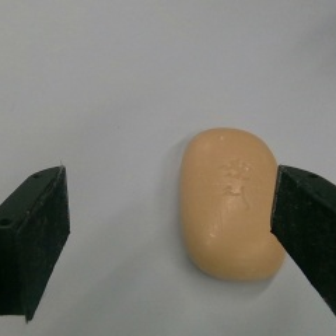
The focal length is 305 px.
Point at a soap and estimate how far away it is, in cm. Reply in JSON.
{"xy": [230, 203], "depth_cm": 15.3}
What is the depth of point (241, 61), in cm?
25.3
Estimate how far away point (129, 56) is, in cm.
25.4
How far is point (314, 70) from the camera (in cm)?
24.7
